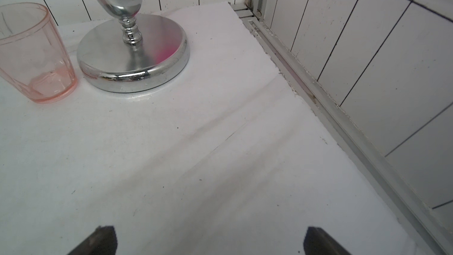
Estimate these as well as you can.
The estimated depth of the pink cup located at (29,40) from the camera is 20 centimetres.
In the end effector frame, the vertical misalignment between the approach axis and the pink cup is 7 centimetres up.
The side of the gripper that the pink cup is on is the left.
